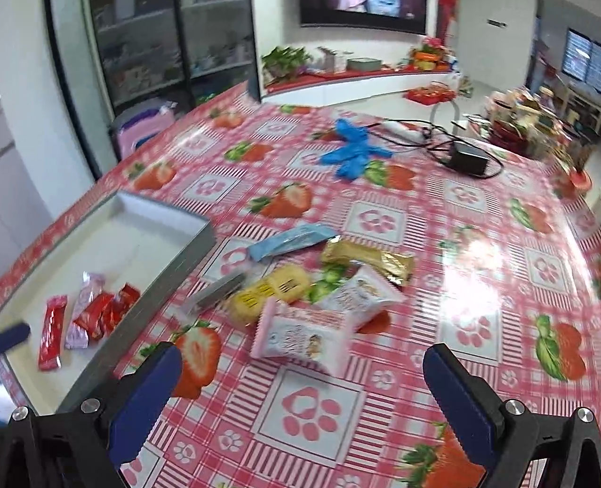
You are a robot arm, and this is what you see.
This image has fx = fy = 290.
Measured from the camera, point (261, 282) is 0.28 m away.
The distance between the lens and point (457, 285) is 0.28 m.
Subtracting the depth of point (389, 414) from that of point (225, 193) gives 0.22 m.
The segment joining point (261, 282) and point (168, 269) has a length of 0.09 m.
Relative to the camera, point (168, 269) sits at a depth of 0.27 m.
